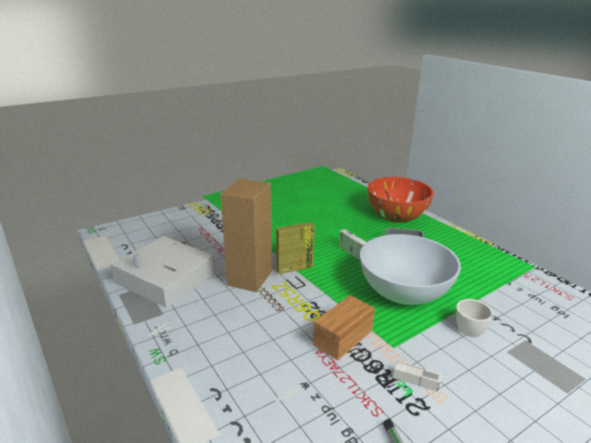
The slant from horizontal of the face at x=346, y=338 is 89°.
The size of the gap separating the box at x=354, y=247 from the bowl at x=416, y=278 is 3.4 centimetres.
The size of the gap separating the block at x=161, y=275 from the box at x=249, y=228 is 3.4 centimetres.
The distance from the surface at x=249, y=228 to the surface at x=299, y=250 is 11.9 centimetres.
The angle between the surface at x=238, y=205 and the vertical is 0°.
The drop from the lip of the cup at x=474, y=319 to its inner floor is 3.2 centimetres.
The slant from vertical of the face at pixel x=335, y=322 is 90°.
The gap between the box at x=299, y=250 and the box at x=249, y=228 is 0.8 centimetres.
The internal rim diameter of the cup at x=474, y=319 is 4.1 centimetres.
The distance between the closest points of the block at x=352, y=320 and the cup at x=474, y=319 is 11.4 centimetres.
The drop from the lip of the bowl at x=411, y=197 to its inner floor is 5.3 centimetres.
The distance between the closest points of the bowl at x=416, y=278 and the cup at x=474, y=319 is 2.3 centimetres.
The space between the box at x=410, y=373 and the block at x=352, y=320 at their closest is 6.2 centimetres.
